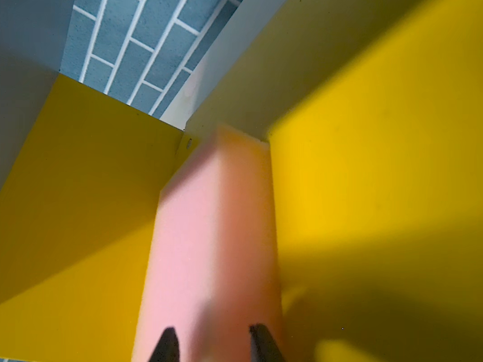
Input: Estimate depth: the pink sponge. Give it in inches.
Output: Looks like 3.7 inches.
Input: In the wrist view, how should the gripper be shifted to sit in line with the pink sponge (inches)?
Output: 0.1 inches right and 0.5 inches up to line up with the pink sponge.
